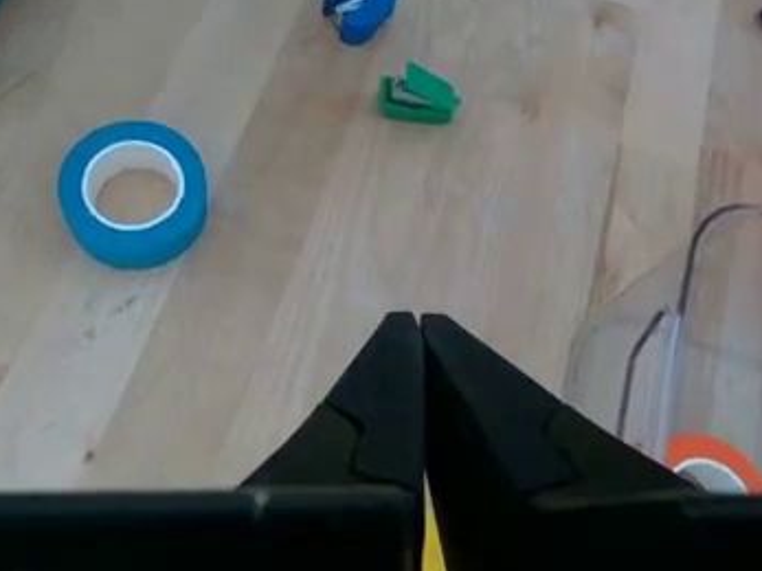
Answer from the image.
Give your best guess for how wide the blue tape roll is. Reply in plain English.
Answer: It's about 6.1 cm across.
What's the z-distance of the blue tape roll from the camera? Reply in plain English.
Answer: Depth: 31.0 cm.
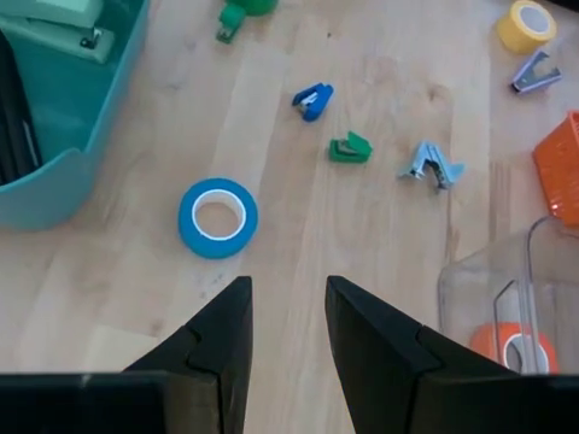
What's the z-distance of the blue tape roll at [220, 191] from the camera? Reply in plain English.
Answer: Depth: 31.3 cm.
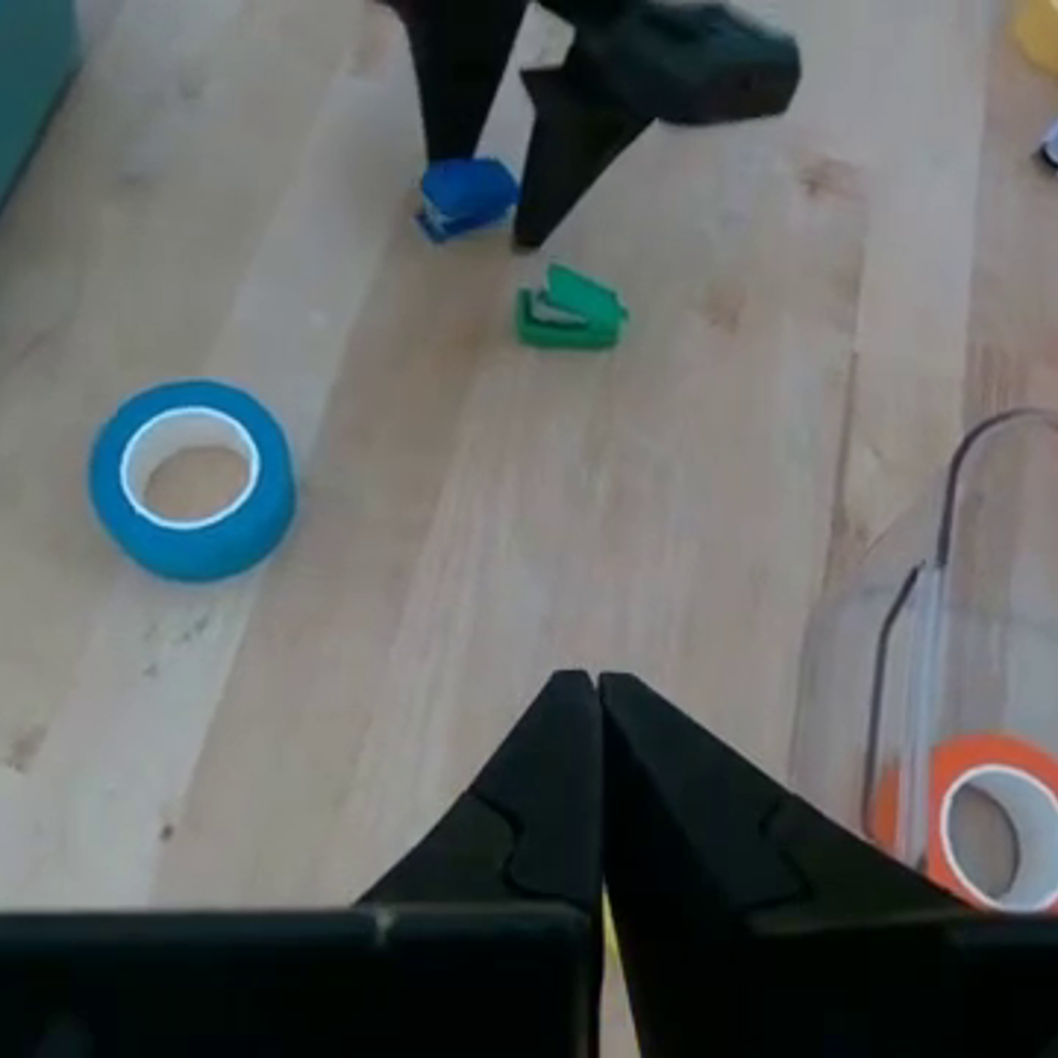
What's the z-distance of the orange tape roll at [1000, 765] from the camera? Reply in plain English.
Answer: Depth: 29.2 cm.
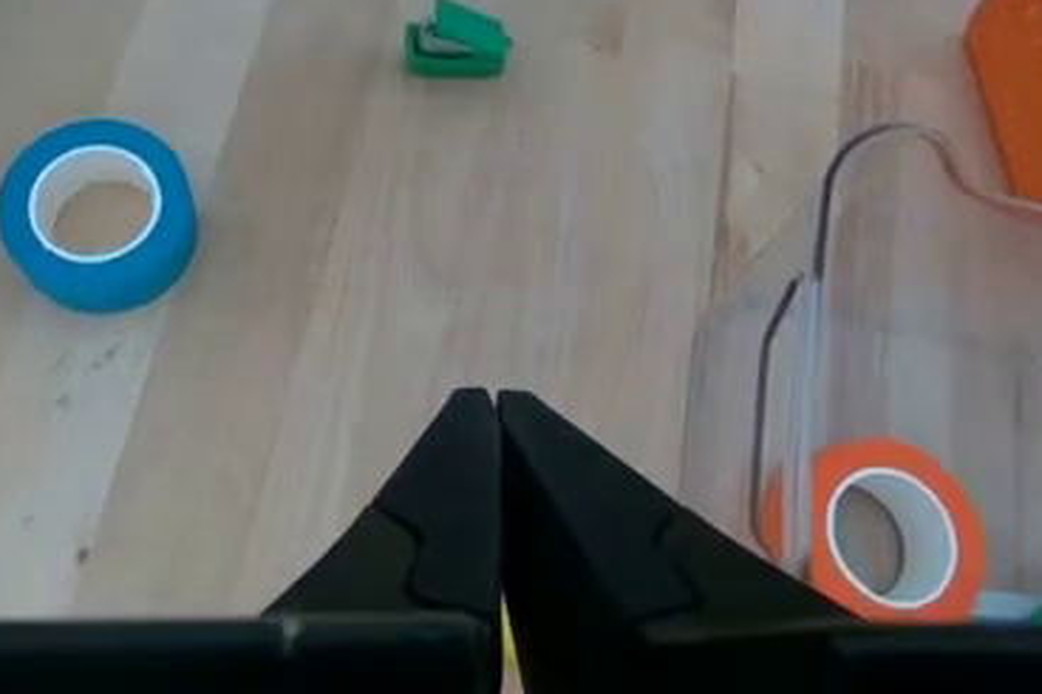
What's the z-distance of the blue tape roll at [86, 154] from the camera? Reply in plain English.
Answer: Depth: 30.7 cm.
